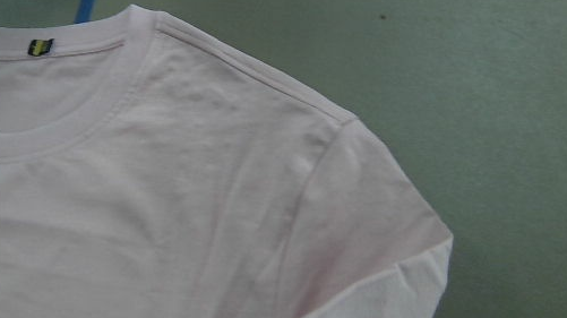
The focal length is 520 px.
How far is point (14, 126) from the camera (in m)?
0.32
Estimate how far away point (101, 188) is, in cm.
29.4
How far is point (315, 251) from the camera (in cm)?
25.8
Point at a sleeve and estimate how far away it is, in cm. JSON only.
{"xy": [340, 277], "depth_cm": 25.1}
